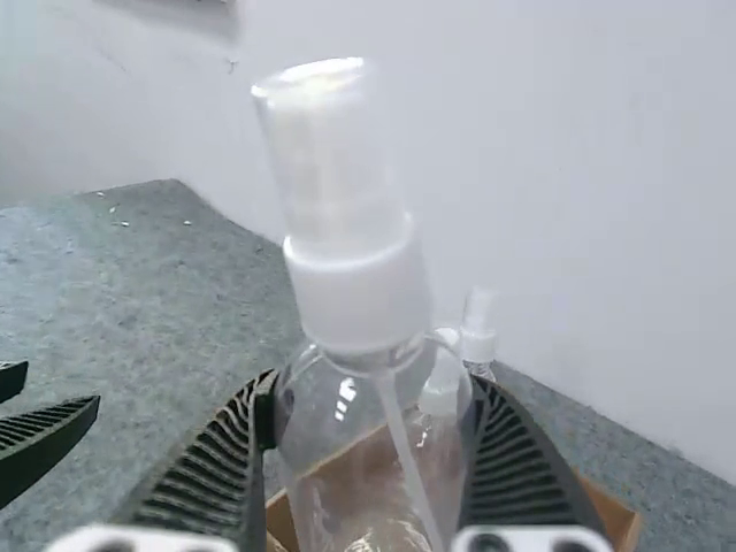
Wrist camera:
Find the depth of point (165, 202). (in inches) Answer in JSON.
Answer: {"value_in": 25.7}
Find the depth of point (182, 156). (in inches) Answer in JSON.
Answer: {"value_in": 27.0}
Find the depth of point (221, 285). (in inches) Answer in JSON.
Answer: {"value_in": 20.6}
